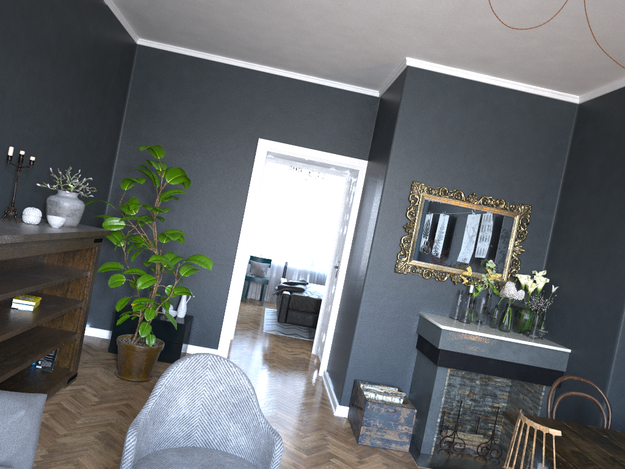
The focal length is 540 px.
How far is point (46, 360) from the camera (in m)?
3.94
